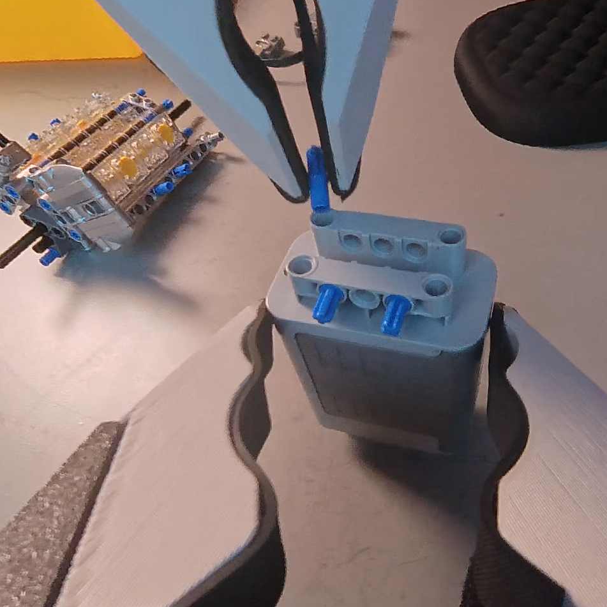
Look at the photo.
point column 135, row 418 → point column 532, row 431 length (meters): 0.071
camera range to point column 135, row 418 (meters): 0.098
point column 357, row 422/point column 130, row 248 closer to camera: point column 357, row 422
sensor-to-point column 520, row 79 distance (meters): 0.274
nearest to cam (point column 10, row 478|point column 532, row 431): point column 532, row 431
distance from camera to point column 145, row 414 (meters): 0.098
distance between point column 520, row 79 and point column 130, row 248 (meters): 0.221
